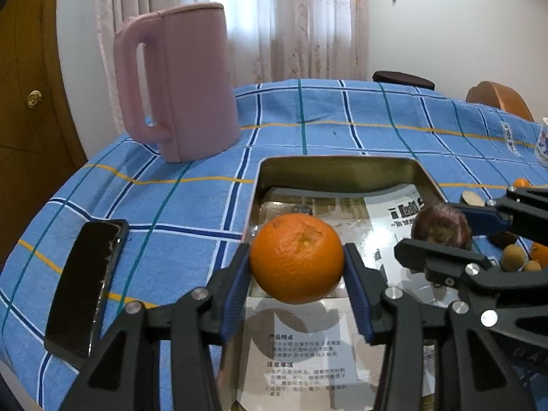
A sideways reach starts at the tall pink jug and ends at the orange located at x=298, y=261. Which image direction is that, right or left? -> Right
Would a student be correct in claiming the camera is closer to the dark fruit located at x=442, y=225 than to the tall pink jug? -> Yes
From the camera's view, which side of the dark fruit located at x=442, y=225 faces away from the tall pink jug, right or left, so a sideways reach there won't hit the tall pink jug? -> Right
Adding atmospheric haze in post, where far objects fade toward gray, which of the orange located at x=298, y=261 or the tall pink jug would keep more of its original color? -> The orange
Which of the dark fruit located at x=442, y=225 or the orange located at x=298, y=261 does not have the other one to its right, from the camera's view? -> The dark fruit
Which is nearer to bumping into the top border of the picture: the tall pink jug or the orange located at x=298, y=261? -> The tall pink jug
